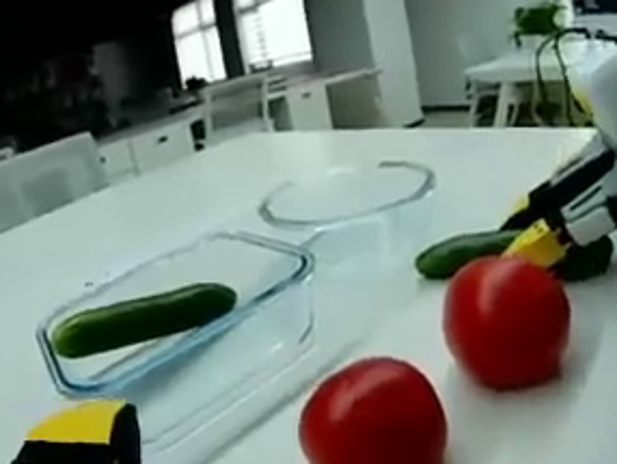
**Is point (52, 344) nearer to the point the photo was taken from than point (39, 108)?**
yes

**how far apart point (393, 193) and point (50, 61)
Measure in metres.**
3.82

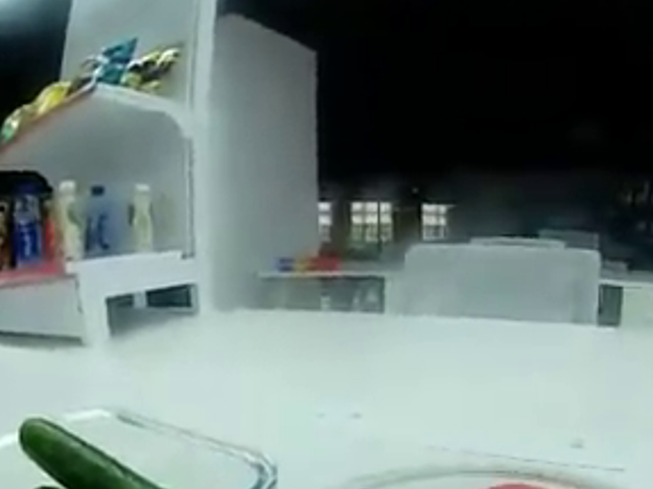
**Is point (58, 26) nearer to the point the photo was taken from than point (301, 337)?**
no

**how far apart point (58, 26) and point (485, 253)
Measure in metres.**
3.91

